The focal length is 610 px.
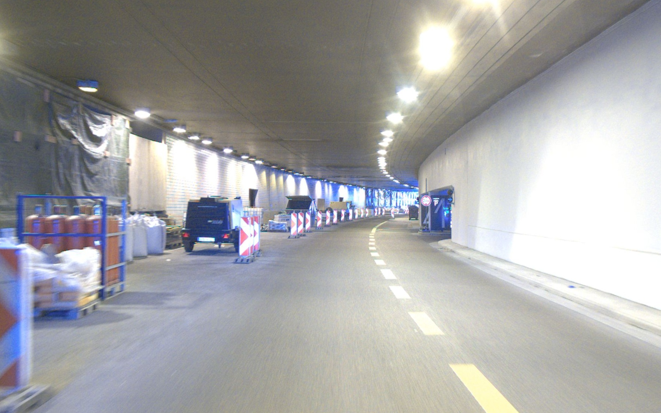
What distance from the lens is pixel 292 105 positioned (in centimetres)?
1874

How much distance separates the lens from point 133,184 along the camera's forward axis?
20.8 m

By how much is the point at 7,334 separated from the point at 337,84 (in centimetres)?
1166

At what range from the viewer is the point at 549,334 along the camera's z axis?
7395mm

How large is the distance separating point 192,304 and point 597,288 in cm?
694

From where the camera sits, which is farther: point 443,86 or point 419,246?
point 419,246

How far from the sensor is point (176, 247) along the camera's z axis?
21.7 m

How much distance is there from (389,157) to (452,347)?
31.1 meters

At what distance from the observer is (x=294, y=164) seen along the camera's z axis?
152 ft

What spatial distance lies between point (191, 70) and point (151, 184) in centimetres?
961

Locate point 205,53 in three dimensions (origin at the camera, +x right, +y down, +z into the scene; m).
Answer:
(-2.54, -2.96, 12.38)

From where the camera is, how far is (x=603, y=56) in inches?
411

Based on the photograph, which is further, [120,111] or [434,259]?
[120,111]

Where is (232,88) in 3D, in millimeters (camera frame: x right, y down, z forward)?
(-2593, -2962, 16098)

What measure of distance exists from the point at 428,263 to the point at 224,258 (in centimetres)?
600

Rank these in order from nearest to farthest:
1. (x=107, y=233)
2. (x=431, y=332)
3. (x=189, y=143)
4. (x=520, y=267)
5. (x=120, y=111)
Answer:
(x=431, y=332), (x=107, y=233), (x=520, y=267), (x=120, y=111), (x=189, y=143)

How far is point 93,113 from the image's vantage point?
17.7 m

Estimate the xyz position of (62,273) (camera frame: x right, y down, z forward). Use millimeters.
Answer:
(-3647, 875, 8353)

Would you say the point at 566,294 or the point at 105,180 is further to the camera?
the point at 105,180

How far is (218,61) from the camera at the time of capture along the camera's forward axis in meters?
13.0

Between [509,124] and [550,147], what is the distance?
3371 millimetres

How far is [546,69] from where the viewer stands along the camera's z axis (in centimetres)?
1321

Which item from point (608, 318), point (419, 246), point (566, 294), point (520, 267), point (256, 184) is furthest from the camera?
point (256, 184)
